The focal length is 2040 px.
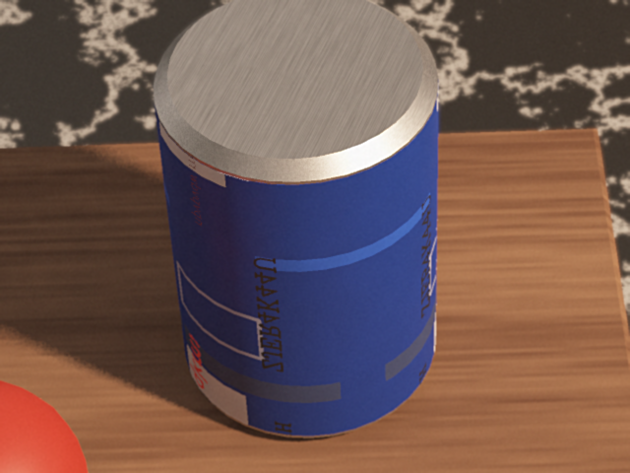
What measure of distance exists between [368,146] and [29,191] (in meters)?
0.182

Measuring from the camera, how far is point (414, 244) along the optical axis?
1.777ft

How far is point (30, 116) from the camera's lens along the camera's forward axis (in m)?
1.597

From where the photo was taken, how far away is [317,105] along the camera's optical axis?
1.691ft

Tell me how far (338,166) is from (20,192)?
18.1 centimetres

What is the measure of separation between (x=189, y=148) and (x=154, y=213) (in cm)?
13.7

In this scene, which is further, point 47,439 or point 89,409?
point 89,409

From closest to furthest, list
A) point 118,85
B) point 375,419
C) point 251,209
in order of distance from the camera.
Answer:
point 251,209
point 375,419
point 118,85

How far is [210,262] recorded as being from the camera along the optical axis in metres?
0.536

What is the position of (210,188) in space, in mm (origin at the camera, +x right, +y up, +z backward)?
(-26, 12, -514)

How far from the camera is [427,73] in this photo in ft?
1.720

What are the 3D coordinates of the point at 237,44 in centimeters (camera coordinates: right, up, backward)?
(-2.0, 5.0, -53.3)

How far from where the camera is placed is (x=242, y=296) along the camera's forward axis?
0.538 metres

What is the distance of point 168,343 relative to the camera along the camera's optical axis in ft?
1.994

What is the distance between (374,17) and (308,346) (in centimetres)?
9.0

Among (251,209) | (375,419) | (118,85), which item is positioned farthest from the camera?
(118,85)

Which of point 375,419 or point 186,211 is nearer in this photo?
point 186,211

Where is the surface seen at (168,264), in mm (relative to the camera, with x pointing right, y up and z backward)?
(-45, -9, -630)

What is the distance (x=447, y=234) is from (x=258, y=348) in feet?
0.346

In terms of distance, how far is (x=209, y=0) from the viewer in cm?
168.7

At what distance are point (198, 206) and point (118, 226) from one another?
0.404 ft

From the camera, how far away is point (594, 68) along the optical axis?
161.2 centimetres

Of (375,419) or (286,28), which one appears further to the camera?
(375,419)
